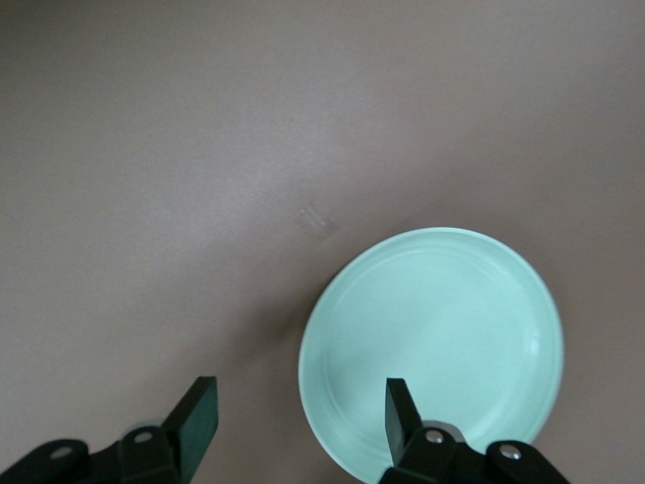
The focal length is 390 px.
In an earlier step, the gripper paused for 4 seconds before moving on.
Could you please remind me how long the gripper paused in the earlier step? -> The gripper paused for 4 seconds.
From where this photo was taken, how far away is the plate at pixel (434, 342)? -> 0.300 m
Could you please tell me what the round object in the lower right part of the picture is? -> It is a mint-green plate.
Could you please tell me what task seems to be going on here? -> The gripper seems to be positioned to pick up or place something at the mint-green plate.
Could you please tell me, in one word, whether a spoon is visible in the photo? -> No
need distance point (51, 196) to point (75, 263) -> 0.048 m
